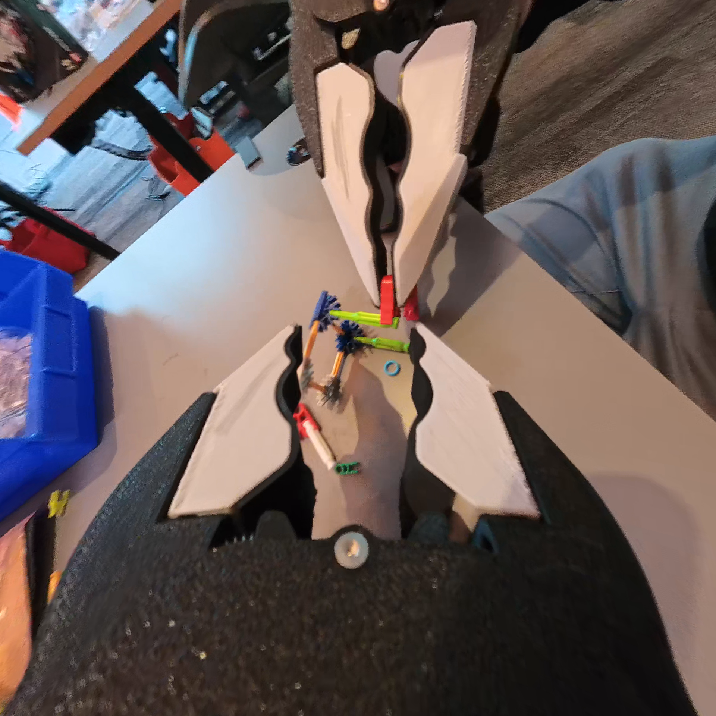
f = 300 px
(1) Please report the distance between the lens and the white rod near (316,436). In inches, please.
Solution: 7.1 in
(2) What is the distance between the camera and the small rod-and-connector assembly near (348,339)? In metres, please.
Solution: 0.190 m
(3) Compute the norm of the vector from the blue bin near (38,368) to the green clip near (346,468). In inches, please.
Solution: 10.4 in
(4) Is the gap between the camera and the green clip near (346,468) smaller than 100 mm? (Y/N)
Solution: N
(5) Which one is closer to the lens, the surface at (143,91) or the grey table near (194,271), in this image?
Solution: the grey table near (194,271)
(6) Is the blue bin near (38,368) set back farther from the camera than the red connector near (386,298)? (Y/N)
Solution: Y
